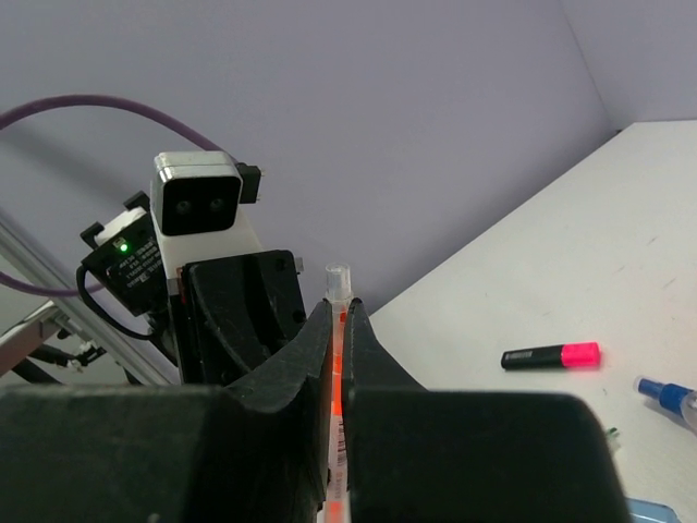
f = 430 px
**Question:** From where this photo was taken, how far away is the pink-capped highlighter at pixel (550, 356)? Answer in a sentence.
**Answer:** The pink-capped highlighter at pixel (550, 356) is at a depth of 17.9 inches.

**Question:** From where this photo was taken, how far away is pixel (303, 68)? Answer in a sentence.
**Answer:** Pixel (303, 68) is at a depth of 28.0 inches.

**Question:** From where this photo was taken, how far away is pixel (364, 364)? Answer in a sentence.
**Answer:** Pixel (364, 364) is at a depth of 3.6 inches.

**Question:** From where this photo was taken, how far away is pixel (551, 337)? Answer in a sentence.
**Answer:** Pixel (551, 337) is at a depth of 19.6 inches.

**Question:** From where this photo was taken, how far away is pixel (509, 351)? Answer in a sentence.
**Answer:** Pixel (509, 351) is at a depth of 19.7 inches.

**Question:** From where this photo was taken, how far away is pixel (222, 75)? Answer in a sentence.
**Answer:** Pixel (222, 75) is at a depth of 27.0 inches.

**Question:** What distance is pixel (669, 233) from the camera at? Answer in a sentence.
**Answer:** Pixel (669, 233) sits 20.5 inches from the camera.

